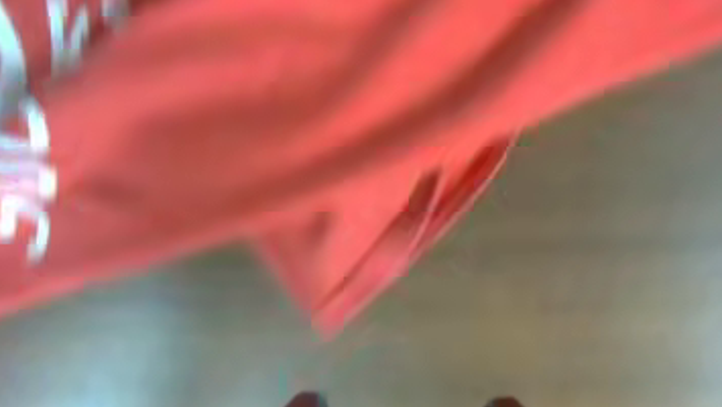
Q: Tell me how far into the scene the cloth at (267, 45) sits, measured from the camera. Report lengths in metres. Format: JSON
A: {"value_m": 0.297}
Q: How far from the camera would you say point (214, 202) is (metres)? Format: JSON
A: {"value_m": 0.325}
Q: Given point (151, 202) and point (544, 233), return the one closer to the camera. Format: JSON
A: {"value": "point (544, 233)"}
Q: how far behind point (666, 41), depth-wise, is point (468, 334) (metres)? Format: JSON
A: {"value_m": 0.061}
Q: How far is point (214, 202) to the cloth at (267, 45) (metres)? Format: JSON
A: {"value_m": 0.081}
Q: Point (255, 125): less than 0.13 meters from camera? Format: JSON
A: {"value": false}
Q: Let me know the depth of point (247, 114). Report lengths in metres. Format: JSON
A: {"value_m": 0.309}
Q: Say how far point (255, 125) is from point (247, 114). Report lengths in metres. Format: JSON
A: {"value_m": 0.006}
